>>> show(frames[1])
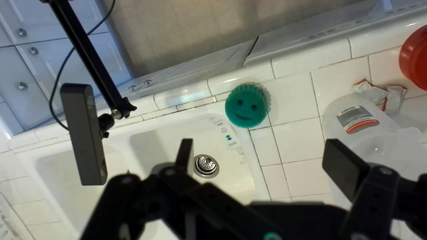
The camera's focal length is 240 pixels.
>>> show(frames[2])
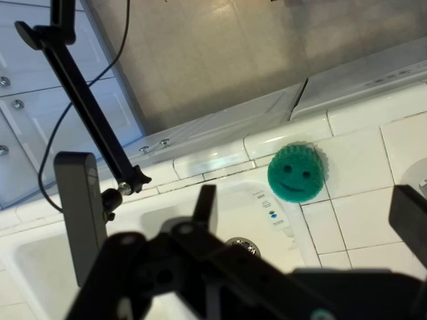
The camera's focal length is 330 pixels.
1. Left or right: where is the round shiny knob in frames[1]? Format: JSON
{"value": "left"}
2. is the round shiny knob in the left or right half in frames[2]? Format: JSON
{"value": "left"}
